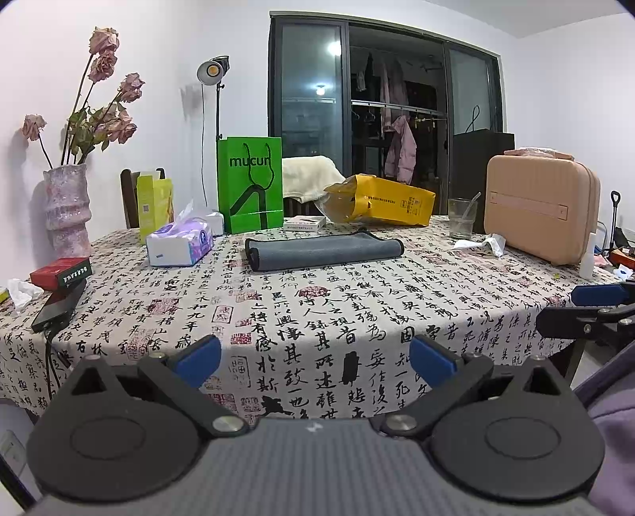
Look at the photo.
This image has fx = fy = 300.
**Question:** Give the pixel coordinates of the calligraphy tablecloth. Don't guess: give 'N/A' if it isn't shown.
**Answer:** (317, 318)

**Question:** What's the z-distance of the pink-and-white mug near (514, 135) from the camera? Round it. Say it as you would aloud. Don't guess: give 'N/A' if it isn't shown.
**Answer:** N/A

**Question:** Is distance camera to the surface at (425, 110) smaller than 120 centimetres? (Y/N)
**Answer:** N.

**Question:** Estimate the camera's range to the studio lamp near (212, 70). Round it. Say it as you would aloud. Don't guess: give 'N/A' if it isn't shown.
**Answer:** One hundred fifty-seven centimetres.

